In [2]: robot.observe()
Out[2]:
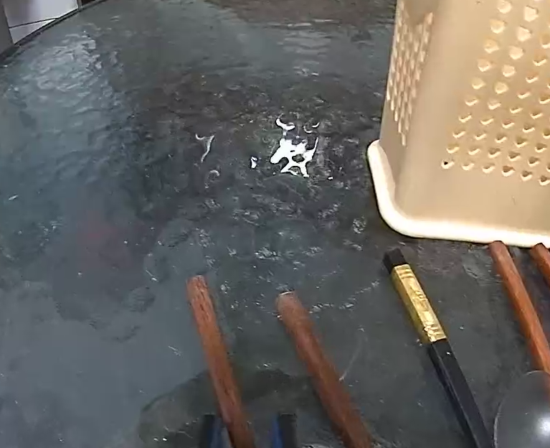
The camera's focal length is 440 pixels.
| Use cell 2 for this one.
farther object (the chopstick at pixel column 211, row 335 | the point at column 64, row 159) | the point at column 64, row 159 |
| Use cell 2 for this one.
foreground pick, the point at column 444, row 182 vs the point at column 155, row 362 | the point at column 155, row 362 |
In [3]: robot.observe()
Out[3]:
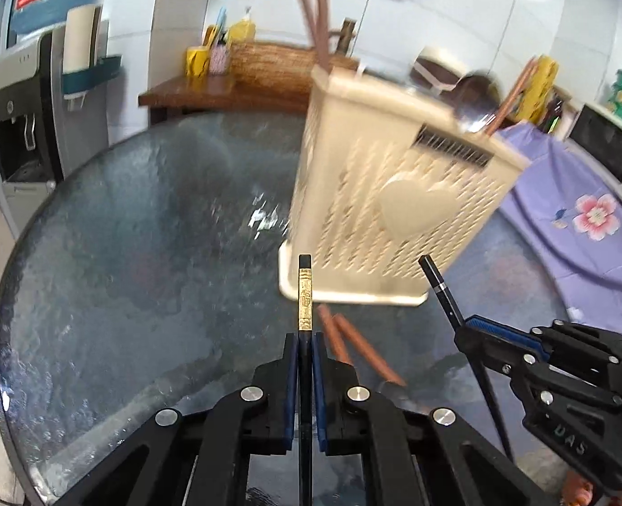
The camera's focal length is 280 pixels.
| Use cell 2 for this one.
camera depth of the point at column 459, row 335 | 5.8 inches |
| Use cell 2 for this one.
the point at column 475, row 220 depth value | 6.8 inches |
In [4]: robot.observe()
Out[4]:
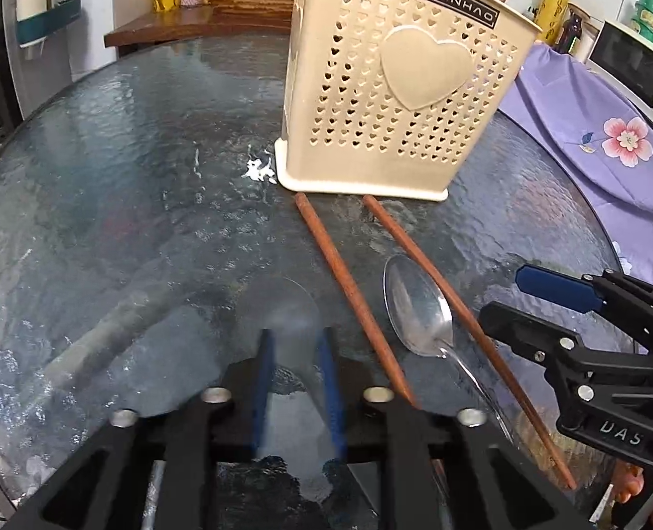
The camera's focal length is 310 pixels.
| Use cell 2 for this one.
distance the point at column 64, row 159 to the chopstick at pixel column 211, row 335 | 5.2 inches |
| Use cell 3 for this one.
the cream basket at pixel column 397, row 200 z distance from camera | 5.9 inches |
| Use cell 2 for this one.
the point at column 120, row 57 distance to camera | 11.6 inches |
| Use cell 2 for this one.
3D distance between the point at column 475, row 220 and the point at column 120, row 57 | 10.2 inches |
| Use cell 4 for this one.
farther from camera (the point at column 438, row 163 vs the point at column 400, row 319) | the point at column 438, row 163 |
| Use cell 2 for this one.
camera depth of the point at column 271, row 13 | 14.0 inches |
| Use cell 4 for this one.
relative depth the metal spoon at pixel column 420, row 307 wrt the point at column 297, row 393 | 1.2 inches |
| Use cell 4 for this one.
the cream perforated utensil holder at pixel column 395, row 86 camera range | 5.6 inches |
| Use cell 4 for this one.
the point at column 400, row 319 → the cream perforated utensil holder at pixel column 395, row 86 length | 4.8 inches |
